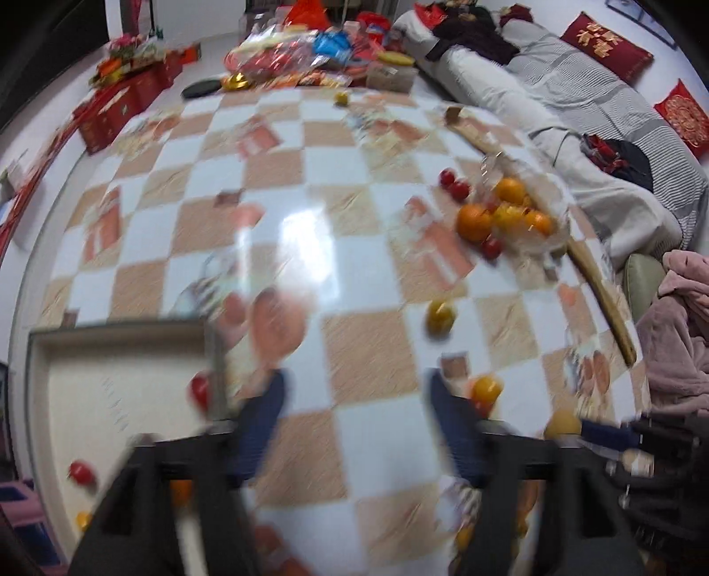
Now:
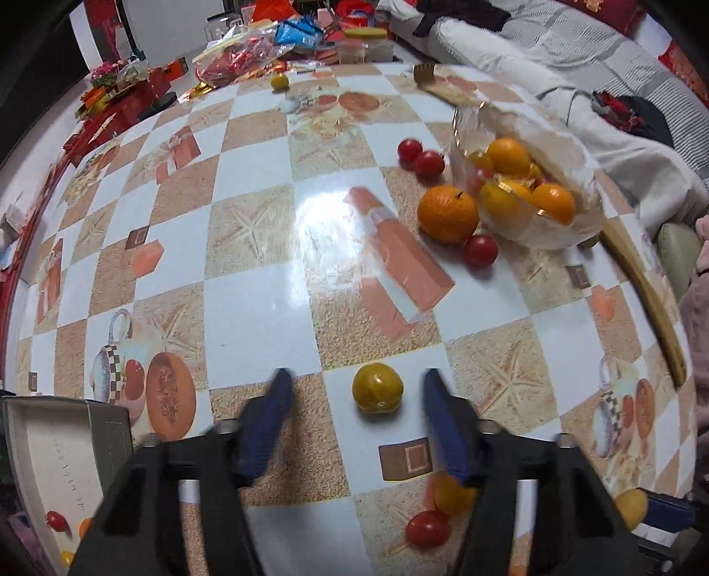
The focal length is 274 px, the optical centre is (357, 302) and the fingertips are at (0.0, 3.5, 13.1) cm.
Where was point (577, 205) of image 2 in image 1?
[553, 227]
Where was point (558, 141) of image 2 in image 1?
[546, 182]
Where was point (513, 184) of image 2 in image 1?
[513, 209]
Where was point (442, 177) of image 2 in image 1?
[467, 199]
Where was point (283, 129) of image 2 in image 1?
[352, 140]
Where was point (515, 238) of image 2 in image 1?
[512, 243]
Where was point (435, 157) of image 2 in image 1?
[464, 185]
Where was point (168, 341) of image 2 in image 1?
[278, 279]
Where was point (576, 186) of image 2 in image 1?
[554, 214]
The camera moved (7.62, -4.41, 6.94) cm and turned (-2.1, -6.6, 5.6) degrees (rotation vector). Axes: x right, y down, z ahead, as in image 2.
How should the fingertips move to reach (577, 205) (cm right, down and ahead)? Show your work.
In image 1: (553, 227)
Lens distortion: too large to triangulate
Depth ≈ 15.3 cm
Right of the camera ≈ 17.3 cm
Down from the camera ≈ -7.6 cm
From the fingertips = (right, down, depth) - fingertips = (17.3, -7.6, 15.3) - (0.0, 3.5, 13.1) = (17.3, -11.1, 2.2) cm
Between the fingers? no
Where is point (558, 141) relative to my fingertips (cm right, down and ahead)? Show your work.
In image 1: (546, 182)
Lens distortion: too large to triangulate
Depth ≈ 15.1 cm
Right of the camera ≈ 16.7 cm
Down from the camera ≈ -13.4 cm
From the fingertips = (right, down, depth) - fingertips = (16.7, -13.4, 15.1) - (0.0, 3.5, 13.1) = (16.7, -16.9, 2.0) cm
Between the fingers? no
